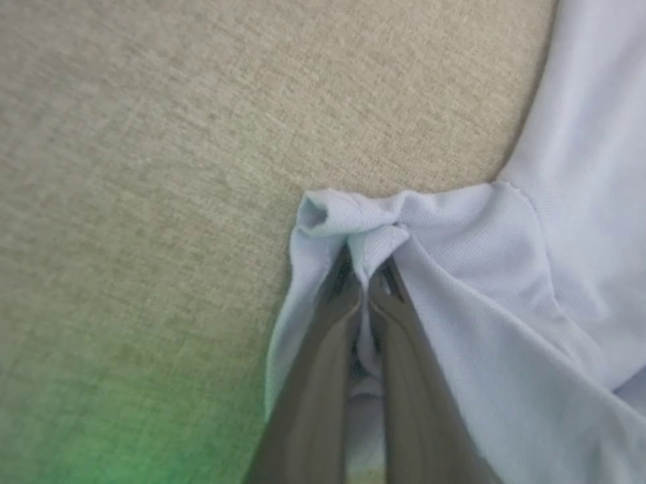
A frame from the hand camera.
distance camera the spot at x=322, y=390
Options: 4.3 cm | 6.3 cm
6.3 cm
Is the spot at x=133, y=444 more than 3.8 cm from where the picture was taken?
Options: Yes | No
Yes
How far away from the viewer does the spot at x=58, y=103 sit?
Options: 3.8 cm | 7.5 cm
7.5 cm
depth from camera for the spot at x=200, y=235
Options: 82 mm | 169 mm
82 mm
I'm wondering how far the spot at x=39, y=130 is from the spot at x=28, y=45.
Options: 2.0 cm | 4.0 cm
2.0 cm
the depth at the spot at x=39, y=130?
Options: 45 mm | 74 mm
74 mm
